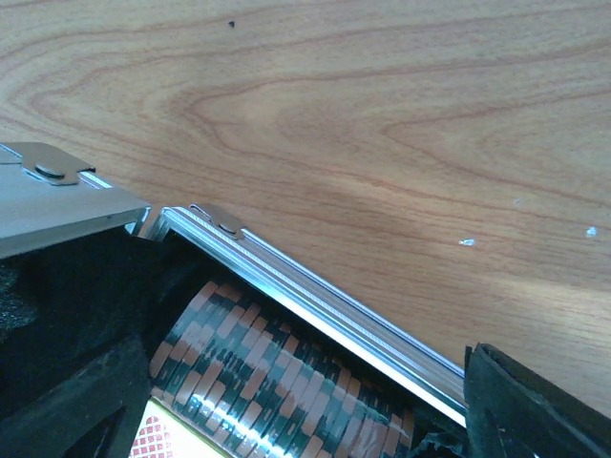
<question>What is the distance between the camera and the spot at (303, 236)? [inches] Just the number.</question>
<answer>5.1</answer>
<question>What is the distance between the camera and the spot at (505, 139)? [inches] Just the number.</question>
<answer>4.4</answer>
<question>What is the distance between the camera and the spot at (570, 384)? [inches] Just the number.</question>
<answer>4.7</answer>
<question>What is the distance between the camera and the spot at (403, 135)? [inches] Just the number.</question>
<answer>4.6</answer>
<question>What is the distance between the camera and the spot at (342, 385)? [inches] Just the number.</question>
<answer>3.9</answer>
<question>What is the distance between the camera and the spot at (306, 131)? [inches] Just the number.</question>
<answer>4.9</answer>
